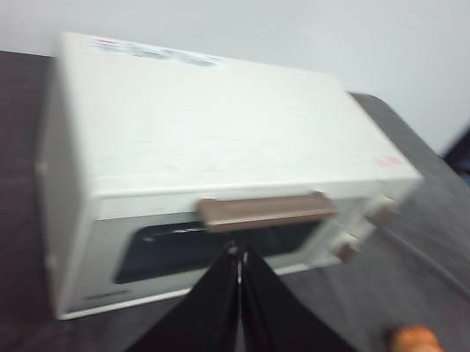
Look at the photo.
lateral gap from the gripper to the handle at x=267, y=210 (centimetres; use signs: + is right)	+2.2
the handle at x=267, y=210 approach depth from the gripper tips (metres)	0.186
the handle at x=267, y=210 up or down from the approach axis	down
